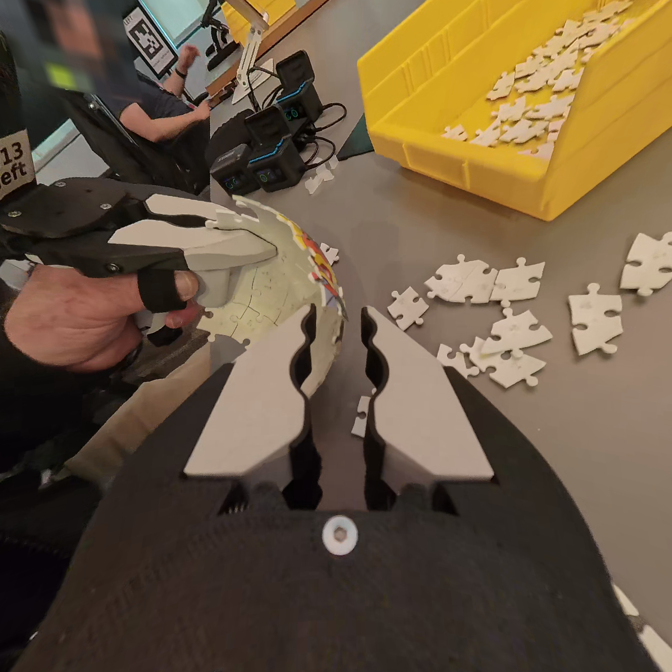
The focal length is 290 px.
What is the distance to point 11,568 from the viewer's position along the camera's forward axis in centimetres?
17.6

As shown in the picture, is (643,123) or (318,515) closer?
(318,515)

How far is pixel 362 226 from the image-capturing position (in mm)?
310

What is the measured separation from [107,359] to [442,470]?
253mm

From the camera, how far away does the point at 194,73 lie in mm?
2844

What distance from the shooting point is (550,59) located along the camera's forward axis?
299 millimetres

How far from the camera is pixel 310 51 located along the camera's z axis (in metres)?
0.843

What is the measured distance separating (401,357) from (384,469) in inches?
1.46

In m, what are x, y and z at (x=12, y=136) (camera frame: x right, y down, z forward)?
(-0.172, -0.107, 0.157)

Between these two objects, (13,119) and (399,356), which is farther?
(13,119)

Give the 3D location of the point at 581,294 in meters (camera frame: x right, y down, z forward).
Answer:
(0.151, -0.026, 0.176)

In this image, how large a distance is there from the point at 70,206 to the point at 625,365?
1.065ft

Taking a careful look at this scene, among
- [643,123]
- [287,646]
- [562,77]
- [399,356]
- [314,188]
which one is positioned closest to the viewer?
[287,646]

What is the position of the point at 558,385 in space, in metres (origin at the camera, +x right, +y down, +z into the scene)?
(0.123, 0.027, 0.159)

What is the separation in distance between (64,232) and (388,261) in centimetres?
22.4

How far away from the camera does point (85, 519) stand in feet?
0.747

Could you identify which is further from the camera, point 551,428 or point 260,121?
point 260,121

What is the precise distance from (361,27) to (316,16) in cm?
53.9

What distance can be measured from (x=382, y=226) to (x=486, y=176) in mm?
109

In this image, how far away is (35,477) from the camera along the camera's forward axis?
0.803ft

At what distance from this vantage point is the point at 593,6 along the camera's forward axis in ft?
1.016

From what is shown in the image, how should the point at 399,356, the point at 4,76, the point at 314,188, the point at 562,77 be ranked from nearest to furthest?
the point at 399,356 < the point at 4,76 < the point at 562,77 < the point at 314,188

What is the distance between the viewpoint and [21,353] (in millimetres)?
184
